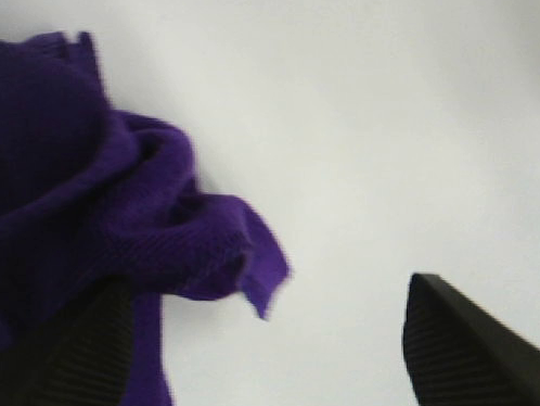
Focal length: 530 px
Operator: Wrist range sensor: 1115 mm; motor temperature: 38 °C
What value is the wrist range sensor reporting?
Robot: The wrist range sensor is reporting 1115 mm.
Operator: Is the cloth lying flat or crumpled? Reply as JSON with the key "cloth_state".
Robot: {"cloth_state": "crumpled"}
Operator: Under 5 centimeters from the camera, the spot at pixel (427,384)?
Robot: no
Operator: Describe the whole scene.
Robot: A bunched-up piece of dark purple fabric is on the left, against a plain, pale surface. Dark, blurry shapes that look like gripper fingers come in at the bottom corners. The rest of the pale surface looks empty.
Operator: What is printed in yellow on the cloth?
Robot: Nothing; the cloth is plain purple.
